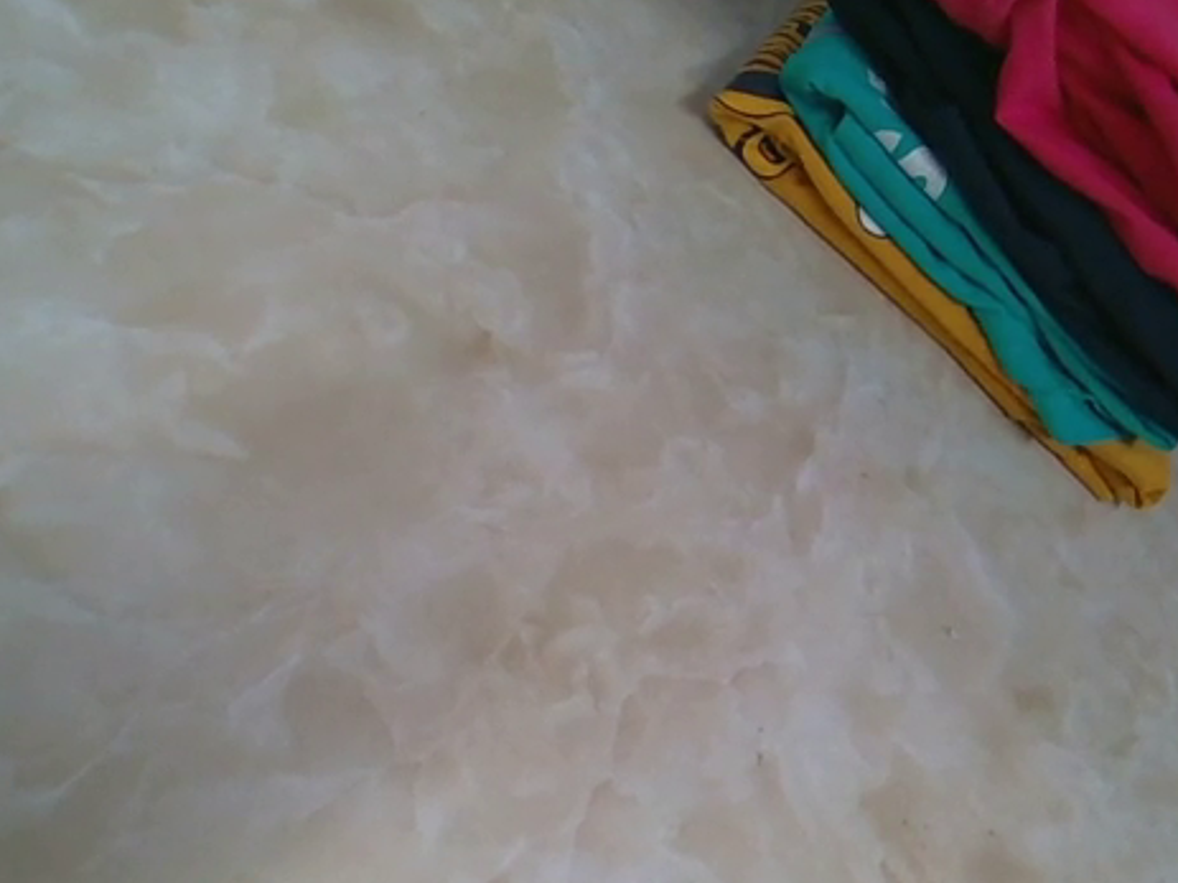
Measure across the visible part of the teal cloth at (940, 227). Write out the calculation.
Physical size ≈ 19.2 cm
Opposite edges: (796, 52), (1112, 438)
Size in pixels = √((1112 − 796)² + (438 − 52)²) = 499 px
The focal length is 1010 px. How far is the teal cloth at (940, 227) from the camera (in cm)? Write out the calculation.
Distance = focal length × physical size / size in pixels = 1010 × 19.2 / 499 = 38.9 cm
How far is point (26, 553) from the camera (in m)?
0.197
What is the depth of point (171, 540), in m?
0.213
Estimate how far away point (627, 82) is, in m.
0.368
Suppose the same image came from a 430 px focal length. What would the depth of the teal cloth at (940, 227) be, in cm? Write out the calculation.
Distance = focal length × physical size / size in pixels = 430 × 19.2 / 499 = 16.5 cm
